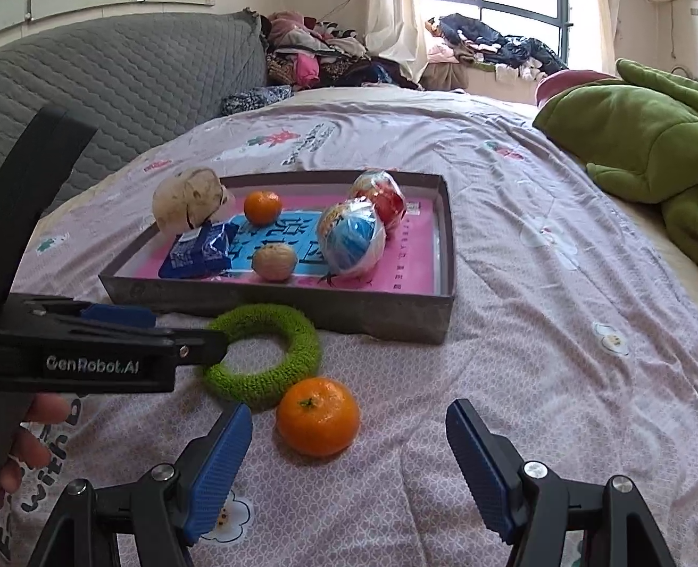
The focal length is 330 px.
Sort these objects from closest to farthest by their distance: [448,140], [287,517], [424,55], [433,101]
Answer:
[287,517] < [448,140] < [433,101] < [424,55]

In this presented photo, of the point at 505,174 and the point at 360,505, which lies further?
the point at 505,174

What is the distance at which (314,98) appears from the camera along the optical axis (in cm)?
124.3

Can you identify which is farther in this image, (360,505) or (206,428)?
(206,428)

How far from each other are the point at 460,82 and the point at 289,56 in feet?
4.66

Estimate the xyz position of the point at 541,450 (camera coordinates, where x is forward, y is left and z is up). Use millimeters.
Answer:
(128, -98, -82)

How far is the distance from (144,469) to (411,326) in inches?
6.99

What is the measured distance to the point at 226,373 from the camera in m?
0.16

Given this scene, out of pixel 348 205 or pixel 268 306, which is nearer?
pixel 268 306

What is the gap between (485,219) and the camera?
32.6 centimetres

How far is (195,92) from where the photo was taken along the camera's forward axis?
3.400 feet

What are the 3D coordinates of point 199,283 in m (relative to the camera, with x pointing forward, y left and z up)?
(0.210, 0.103, 0.002)

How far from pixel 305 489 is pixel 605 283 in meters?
0.29

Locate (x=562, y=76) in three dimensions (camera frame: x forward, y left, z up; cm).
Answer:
(56.2, -52.2, 53.6)

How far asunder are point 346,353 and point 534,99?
296.2cm

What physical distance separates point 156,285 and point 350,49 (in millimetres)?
2139

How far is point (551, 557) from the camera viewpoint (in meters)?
0.04

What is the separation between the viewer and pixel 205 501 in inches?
2.60

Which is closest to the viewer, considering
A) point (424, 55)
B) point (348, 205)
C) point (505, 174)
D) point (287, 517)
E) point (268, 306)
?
point (287, 517)

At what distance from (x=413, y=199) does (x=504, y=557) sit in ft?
1.12

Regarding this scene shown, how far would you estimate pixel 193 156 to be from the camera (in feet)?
1.98

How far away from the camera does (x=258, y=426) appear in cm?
15.2

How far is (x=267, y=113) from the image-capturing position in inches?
34.43
